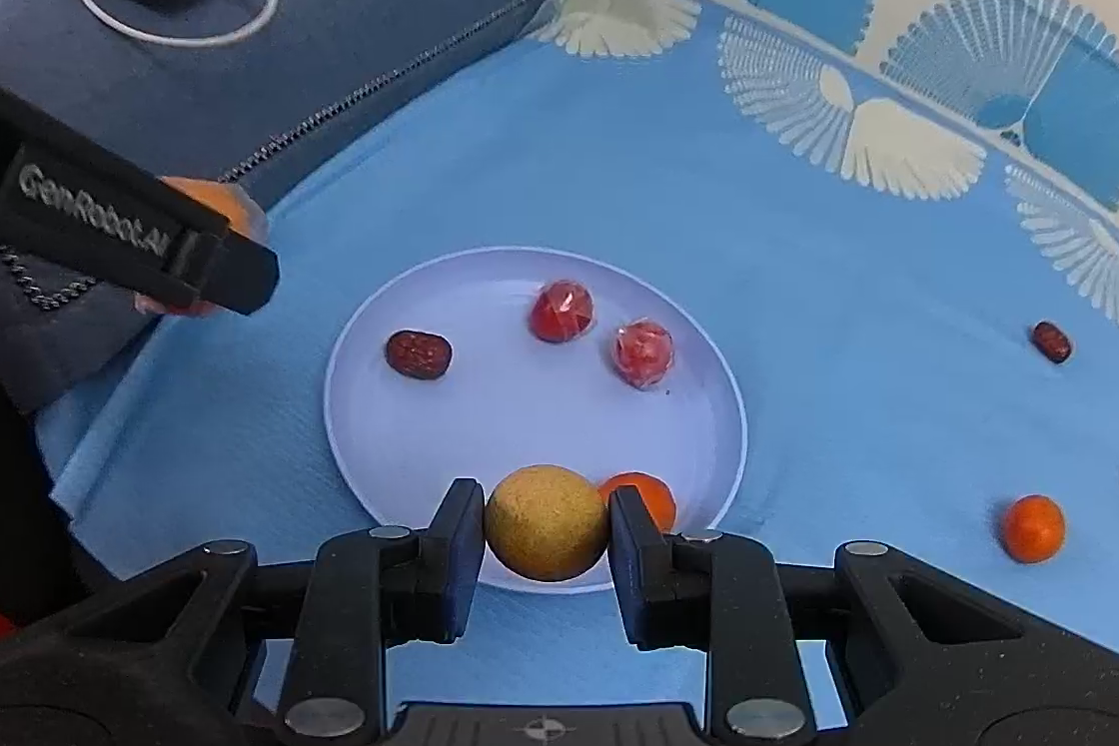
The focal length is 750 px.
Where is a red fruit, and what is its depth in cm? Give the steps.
Location: (561, 312)
Edge pixels: (548, 342), (577, 283)
Size in the image = √((577 − 548)² + (342 − 283)²) = 66 px
Physical size ≈ 3.5 cm
Distance from the camera = focal length × physical size ÷ size in the image = 750 × 3.5 ÷ 66 = 39.8 cm
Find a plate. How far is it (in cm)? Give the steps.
Location: (512, 402)
Edge pixels: (325, 385), (739, 391)
Size in the image = √((739 − 325)² + (391 − 385)²) = 414 px
Physical size ≈ 20.3 cm
Distance from the camera = focal length × physical size ÷ size in the image = 750 × 20.3 ÷ 414 = 36.8 cm
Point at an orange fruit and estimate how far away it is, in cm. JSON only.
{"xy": [1033, 523], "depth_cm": 33.0}
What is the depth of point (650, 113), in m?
0.58
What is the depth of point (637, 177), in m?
0.52
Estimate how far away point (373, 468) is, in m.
0.33
